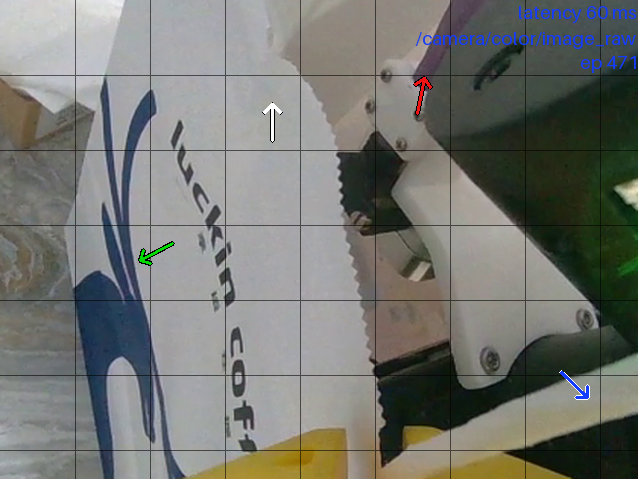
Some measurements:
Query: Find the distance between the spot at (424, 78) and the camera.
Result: 13.6 cm
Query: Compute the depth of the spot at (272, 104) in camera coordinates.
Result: 11.1 cm
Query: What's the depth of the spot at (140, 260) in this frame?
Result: 21.0 cm
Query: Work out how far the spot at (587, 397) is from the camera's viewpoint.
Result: 5.7 cm
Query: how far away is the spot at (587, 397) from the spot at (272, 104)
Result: 7.6 cm
